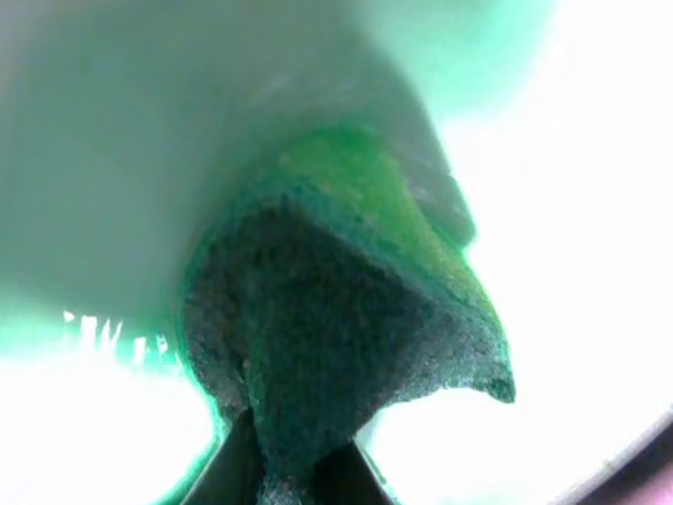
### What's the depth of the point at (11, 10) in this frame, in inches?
2.2in.

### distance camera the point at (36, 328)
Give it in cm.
8.1cm.

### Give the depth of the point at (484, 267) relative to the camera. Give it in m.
Its depth is about 0.119m.

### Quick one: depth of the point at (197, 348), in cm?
Somewhere near 9.3cm.

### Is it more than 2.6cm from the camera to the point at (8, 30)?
Yes.

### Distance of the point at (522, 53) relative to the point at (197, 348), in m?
It's about 0.080m.

